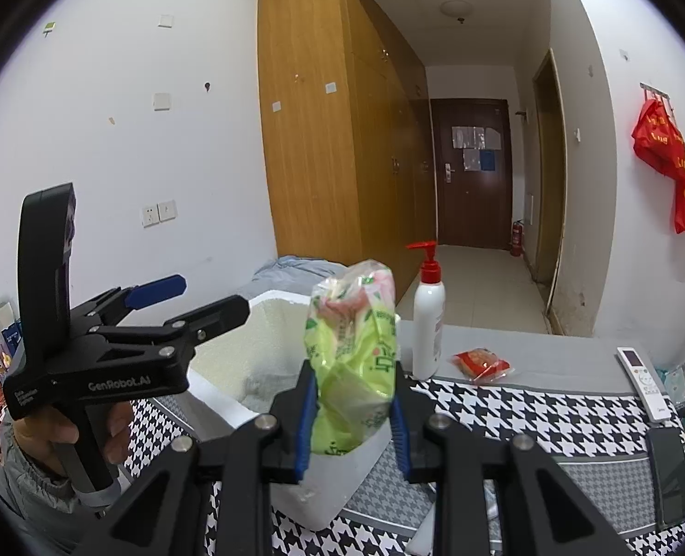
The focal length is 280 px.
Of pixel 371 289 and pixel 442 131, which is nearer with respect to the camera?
pixel 371 289

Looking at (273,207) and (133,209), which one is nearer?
(133,209)

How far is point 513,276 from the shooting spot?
2.545 m

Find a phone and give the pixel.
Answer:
(672, 475)

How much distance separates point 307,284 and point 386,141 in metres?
1.122

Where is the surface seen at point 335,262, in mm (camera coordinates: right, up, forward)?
(-41, 88, 1631)

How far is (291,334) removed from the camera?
1.106 ft

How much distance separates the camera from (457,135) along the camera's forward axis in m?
3.144

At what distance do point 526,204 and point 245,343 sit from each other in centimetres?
357.5

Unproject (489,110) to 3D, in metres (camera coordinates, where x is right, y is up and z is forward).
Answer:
(1.842, 2.190, 2.808)

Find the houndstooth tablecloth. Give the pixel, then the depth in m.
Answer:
(513, 415), 0.290 m

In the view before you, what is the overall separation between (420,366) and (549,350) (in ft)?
0.838

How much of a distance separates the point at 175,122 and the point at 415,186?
2150 mm

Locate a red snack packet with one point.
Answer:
[480,364]

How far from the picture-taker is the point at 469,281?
2528 millimetres

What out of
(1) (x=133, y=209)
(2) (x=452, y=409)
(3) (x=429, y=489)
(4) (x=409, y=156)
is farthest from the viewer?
(4) (x=409, y=156)

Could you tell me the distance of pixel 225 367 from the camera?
284 mm

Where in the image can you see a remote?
(642, 383)

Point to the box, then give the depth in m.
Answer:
(268, 346), 0.336 m

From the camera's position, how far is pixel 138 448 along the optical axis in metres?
0.275

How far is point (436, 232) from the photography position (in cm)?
373.9

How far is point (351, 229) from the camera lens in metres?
1.506
